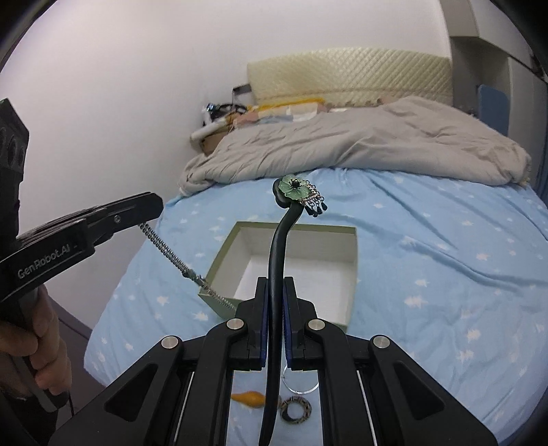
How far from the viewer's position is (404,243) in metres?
0.410

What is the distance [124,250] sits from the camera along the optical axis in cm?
100.4

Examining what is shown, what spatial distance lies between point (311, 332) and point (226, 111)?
6.486ft

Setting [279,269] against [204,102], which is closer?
[279,269]

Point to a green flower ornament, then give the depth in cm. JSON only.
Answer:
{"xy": [294, 188], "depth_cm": 14.6}

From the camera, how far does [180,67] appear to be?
121.3 centimetres

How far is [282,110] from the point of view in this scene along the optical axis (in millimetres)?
1328

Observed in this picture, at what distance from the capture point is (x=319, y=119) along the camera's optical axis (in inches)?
41.51

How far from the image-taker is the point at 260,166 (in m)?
0.750

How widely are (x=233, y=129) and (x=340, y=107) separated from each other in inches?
34.49

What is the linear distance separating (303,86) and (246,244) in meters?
1.536

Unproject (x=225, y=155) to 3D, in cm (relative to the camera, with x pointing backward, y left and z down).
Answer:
(-86.5, 20.2, -32.3)

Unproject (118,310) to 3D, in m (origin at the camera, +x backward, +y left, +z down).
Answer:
(-0.460, 0.445, 0.234)

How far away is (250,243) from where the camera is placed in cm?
47.3

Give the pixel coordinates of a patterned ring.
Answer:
(296, 406)

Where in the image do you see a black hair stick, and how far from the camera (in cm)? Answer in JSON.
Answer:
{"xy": [277, 254], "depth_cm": 12.2}

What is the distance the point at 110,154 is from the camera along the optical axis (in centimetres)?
84.8

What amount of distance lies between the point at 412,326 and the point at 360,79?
1697mm

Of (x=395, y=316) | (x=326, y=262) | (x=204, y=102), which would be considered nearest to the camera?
(x=395, y=316)

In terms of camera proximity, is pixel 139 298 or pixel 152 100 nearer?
pixel 139 298
